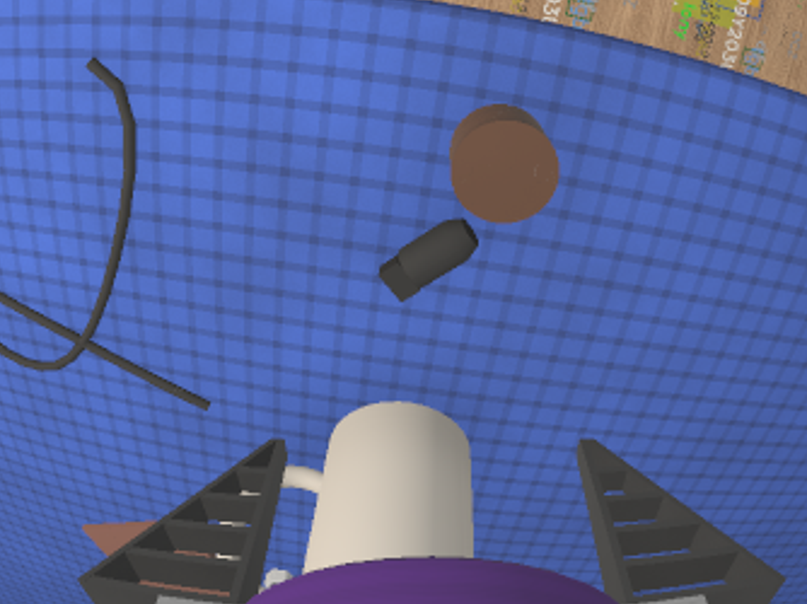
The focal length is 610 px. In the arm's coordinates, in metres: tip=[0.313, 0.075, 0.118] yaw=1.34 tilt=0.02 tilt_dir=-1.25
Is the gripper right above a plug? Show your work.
Plug: at (428, 257)
Spot straight below the gripper: (436, 260)
Gap right in the picture ≈ -0.003 m
Gap up in the picture ≈ 0.001 m
Picture right, in the arm's axes = (cos(yaw), sin(yaw)) = (cos(1.34), sin(1.34)) = (0.229, 0.973)
Picture up, in the arm's axes = (-sin(yaw), cos(yaw)) = (-0.973, 0.229)
Move = gap right × picture right + gap up × picture up = -0.003 × (0.229, 0.973) + 0.001 × (-0.973, 0.229) = (-0.002, -0.003) m
Target = tip + move = (0.313, 0.075) + (-0.002, -0.003) = (0.311, 0.072) m
Distance to move = √((-0.002)² + (-0.003)²) = 0.004 m
Lined up (within 0.02 m)? 0.004 < 0.02, so yes
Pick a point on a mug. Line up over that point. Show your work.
Mug: at (390, 489)
Spot straight below the gripper: (436, 260)
Gap right in the picture ≈ -0.018 m
Gap up in the picture ≈ -0.078 m
Picture right, in the arm's axes = (cos(yaw), sin(yaw)) = (cos(1.34), sin(1.34)) = (0.229, 0.973)
Picture up, in the arm's axes = (-sin(yaw), cos(yaw)) = (-0.973, 0.229)
Move = gap right × picture right + gap up × picture up = -0.018 × (0.229, 0.973) + (-0.078) × (-0.973, 0.229) = (0.072, -0.035) m
Target = tip + move = (0.313, 0.075) + (0.072, -0.035) = (0.385, 0.040) m
Distance to move = √(0.072² + (-0.035)²) = 0.080 m
Lined up before the move (within 0.02 m)? 0.080 ≥ 0.02, so no
